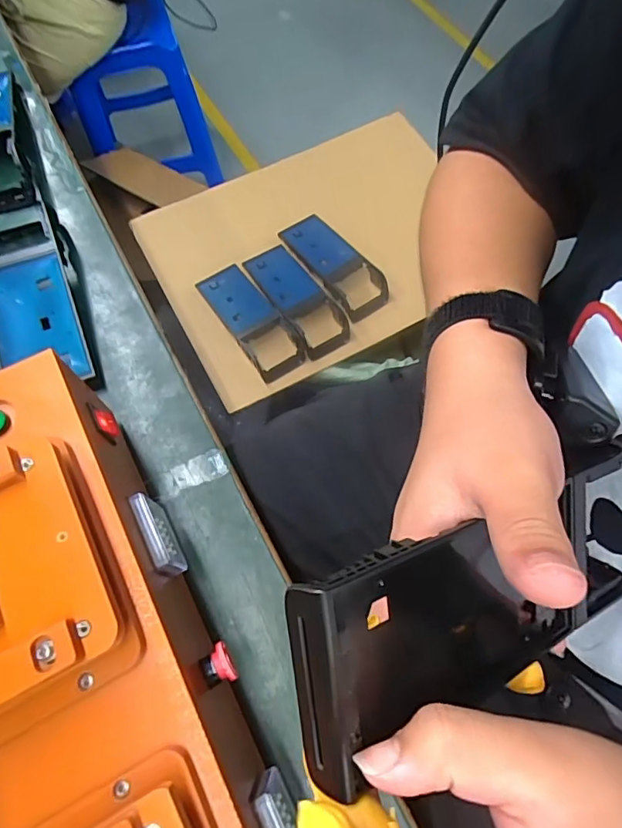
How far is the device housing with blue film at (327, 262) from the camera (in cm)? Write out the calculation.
Endpoints: (300, 221), (377, 310)
True span ≈ 19.4 cm
Apparent span = √((377 − 300)² + (310 − 221)²) = 118 px
Focal length ≈ 490 px
Depth = focal length × true span / apparent span = 490 × 19.4 / 118 = 80.6 cm
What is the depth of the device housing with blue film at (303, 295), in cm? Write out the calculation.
Endpoints: (264, 252), (335, 350)
True span ≈ 19.1 cm
Apparent span = √((335 − 264)² + (350 − 252)²) = 121 px
Depth = focal length × true span / apparent span = 490 × 19.1 / 121 = 77.3 cm
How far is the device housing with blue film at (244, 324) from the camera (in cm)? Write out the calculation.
Endpoints: (217, 272), (290, 372)
True span ≈ 19.3 cm
Apparent span = √((290 − 217)² + (372 − 272)²) = 124 px
Depth = focal length × true span / apparent span = 490 × 19.3 / 124 = 76.3 cm
